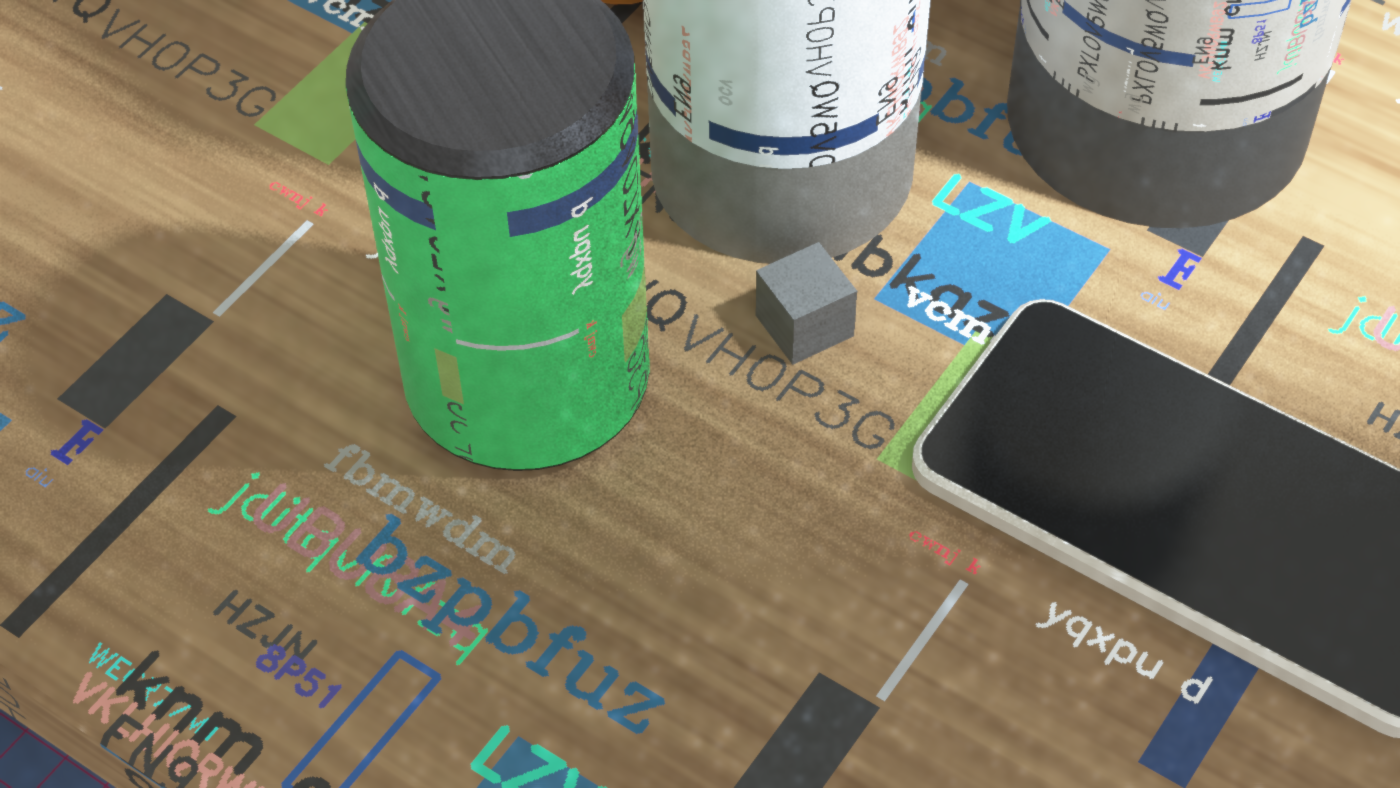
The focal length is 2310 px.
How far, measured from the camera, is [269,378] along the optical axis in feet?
2.045

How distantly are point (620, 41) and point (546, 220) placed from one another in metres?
0.045

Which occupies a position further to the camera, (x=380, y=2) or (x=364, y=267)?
(x=380, y=2)

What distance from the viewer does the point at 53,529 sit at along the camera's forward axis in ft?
1.952

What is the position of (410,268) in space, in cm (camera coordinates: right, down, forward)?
(-6.8, -3.0, 54.5)

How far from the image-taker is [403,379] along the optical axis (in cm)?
60.2

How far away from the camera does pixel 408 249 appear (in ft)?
1.767

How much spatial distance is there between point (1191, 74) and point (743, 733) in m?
0.207

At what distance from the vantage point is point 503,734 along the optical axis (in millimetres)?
558

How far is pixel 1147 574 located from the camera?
22.57 inches

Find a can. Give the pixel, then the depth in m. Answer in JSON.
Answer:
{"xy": [507, 220], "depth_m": 0.520}

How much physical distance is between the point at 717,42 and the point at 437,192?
0.102 meters

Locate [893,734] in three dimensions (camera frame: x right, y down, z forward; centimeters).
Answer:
(4.7, 8.2, 55.7)

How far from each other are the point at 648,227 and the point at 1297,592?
8.11 inches

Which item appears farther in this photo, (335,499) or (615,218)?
(335,499)

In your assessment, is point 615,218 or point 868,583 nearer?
point 615,218

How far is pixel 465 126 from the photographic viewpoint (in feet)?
1.677

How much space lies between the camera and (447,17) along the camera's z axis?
531mm
